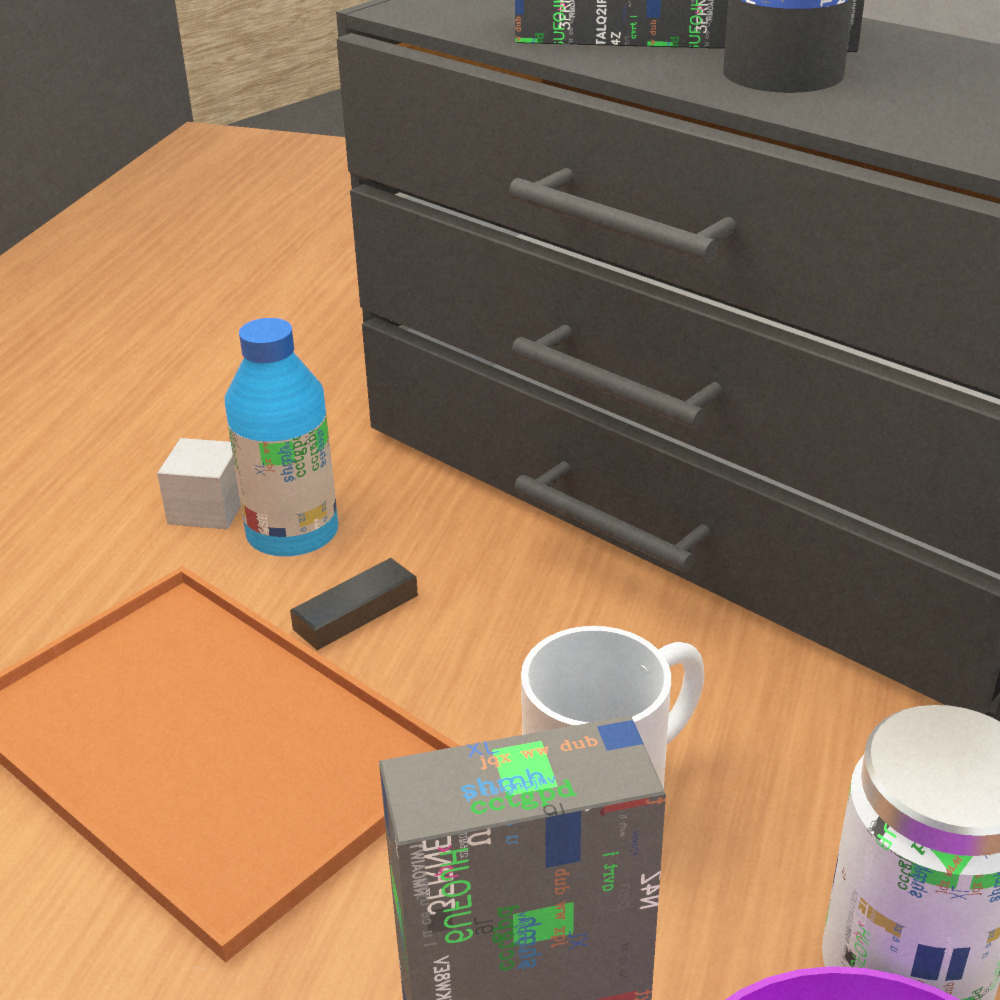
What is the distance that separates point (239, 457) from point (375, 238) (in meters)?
0.160

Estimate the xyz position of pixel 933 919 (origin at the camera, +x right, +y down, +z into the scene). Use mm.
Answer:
(163, 158, 520)

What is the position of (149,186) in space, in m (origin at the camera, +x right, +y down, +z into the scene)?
(-0.335, -0.300, 1.321)

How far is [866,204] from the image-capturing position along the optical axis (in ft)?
2.003

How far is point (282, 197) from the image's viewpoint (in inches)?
50.90

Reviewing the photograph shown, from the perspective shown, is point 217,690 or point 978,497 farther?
point 217,690

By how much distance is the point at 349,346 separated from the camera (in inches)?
41.54

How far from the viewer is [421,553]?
841mm

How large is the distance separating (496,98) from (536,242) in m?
0.236

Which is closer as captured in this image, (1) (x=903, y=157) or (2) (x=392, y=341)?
(1) (x=903, y=157)

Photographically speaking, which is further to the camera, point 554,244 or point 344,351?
point 344,351

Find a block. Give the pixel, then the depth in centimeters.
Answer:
[200,484], 84.7 centimeters

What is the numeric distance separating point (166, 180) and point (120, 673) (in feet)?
2.345

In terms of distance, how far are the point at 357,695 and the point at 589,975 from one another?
0.270 meters

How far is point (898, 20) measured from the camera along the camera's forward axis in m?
4.295

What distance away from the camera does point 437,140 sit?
77.3 cm

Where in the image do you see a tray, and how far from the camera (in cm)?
(205, 754), 70.2 cm

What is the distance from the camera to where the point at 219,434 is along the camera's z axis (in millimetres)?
956

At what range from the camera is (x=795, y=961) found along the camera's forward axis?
1.962 feet
